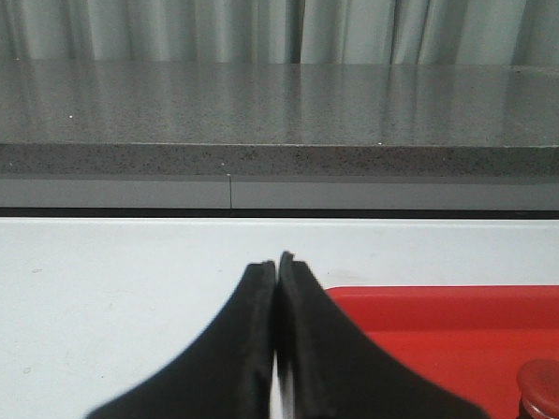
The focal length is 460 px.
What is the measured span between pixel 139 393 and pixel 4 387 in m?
0.330

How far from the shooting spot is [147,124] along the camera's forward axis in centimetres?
58.8

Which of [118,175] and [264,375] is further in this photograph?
[118,175]

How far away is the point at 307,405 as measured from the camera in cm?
6.7

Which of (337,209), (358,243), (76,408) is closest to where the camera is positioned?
(76,408)

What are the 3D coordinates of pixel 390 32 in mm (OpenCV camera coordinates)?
(262, -417, 1066)

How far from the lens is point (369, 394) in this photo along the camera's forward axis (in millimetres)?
66

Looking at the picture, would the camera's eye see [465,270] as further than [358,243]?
No

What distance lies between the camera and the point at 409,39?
1065mm

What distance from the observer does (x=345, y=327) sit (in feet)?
0.283

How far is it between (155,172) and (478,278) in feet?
1.199

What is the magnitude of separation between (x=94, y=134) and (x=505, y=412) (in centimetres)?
49.3

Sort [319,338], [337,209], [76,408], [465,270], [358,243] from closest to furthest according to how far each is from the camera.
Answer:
[319,338]
[76,408]
[465,270]
[358,243]
[337,209]

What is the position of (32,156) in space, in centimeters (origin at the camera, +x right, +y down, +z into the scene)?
(-28.2, -6.0, 52.3)

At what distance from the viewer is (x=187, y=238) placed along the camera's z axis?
0.519 meters

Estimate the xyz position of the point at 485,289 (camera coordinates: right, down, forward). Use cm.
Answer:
(17.2, 6.6, 39.1)

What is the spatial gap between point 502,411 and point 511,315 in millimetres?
95

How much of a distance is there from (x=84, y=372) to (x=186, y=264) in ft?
0.497

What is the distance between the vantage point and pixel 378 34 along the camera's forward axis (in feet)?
3.462

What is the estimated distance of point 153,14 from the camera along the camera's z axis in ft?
3.299

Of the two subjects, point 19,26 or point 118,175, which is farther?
point 19,26

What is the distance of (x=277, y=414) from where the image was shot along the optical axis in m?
0.259
